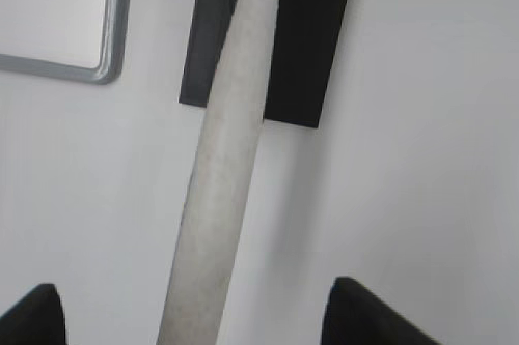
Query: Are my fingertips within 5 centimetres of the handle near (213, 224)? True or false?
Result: true
